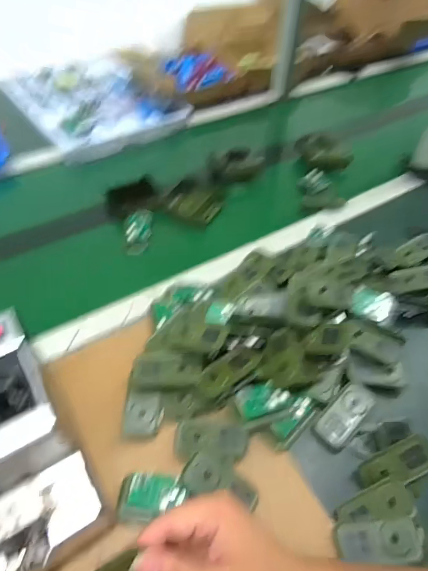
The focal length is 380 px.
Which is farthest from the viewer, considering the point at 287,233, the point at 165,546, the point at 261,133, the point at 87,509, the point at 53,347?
the point at 261,133

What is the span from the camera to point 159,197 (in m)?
0.68

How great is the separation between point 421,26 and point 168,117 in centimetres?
99.1

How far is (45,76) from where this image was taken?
993 millimetres

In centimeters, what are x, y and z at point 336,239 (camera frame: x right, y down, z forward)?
(20.0, -7.6, 61.2)

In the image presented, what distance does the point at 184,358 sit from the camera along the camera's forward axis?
0.43 m

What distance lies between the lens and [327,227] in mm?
629

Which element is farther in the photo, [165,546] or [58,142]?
[58,142]

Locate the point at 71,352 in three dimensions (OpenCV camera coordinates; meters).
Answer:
(-0.183, 0.086, 0.484)

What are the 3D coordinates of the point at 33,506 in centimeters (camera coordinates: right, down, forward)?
(-13.8, 16.8, 28.8)

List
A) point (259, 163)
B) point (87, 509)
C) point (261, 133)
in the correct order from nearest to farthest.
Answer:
point (87, 509) < point (259, 163) < point (261, 133)

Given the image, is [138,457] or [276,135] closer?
[138,457]

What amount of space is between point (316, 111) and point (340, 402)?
0.93 meters

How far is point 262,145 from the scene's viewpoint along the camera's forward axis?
1089mm

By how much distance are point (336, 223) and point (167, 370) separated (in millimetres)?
388

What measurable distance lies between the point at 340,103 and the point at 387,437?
40.01 inches

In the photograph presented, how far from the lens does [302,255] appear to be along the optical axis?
58.2 cm

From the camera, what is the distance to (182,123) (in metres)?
0.88

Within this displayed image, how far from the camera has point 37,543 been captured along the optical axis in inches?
11.43

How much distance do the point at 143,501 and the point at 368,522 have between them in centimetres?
21.7

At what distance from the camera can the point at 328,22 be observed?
130.6cm

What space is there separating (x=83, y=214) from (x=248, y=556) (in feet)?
1.89
